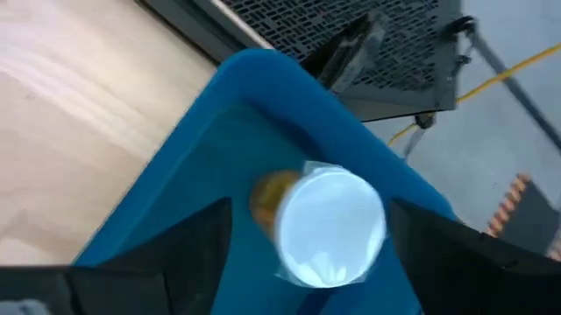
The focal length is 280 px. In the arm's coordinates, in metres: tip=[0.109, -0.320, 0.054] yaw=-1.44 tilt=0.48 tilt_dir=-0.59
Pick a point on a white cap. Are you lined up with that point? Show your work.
White cap: pixel (320, 222)
Spot straight below the gripper: (309, 207)
Offset right in the image ≈ 0.002 m
Offset up in the image ≈ -0.004 m
Image right, in the arm's axes = (cos(yaw), sin(yaw)) = (cos(-1.44), sin(-1.44)) = (0.130, -0.991)
Image up, in the arm's axes = (-sin(yaw), cos(yaw)) = (0.991, 0.130)
Move = offset right × image right + offset up × image up = 0.002 × (0.130, -0.991) + (-0.004) × (0.991, 0.130) = (-0.004, -0.003) m
New position = tip + move = (0.109, -0.320) + (-0.004, -0.003) = (0.105, -0.323) m
Length of the move = √((-0.004)² + (-0.003)²) = 0.005 m
Lined up (within 0.02 m)? 0.005 < 0.02, so yes
